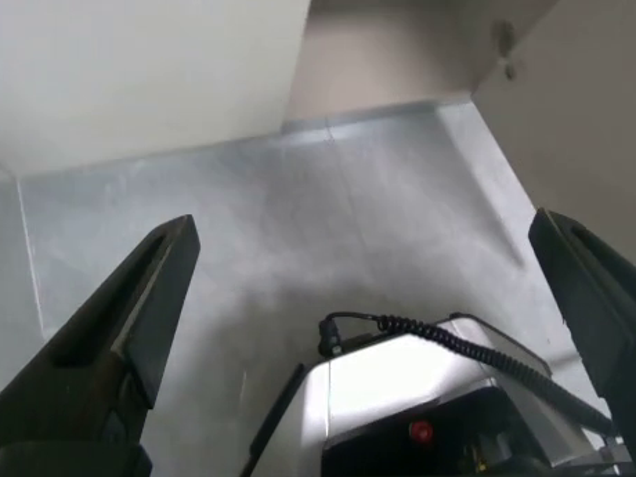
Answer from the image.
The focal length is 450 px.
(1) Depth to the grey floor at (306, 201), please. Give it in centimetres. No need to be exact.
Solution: Approximately 77 centimetres.
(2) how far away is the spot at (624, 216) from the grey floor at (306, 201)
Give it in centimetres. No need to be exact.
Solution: Estimated: 47 centimetres.
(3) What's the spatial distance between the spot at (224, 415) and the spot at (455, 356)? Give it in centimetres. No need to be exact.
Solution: About 38 centimetres.
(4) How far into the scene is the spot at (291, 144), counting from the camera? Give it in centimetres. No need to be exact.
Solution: About 78 centimetres from the camera.
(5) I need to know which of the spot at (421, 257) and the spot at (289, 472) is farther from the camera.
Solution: I think the spot at (421, 257).
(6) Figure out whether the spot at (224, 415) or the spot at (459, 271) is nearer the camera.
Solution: The spot at (224, 415) is nearer.
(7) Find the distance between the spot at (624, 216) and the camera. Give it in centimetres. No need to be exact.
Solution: It's 56 centimetres away.
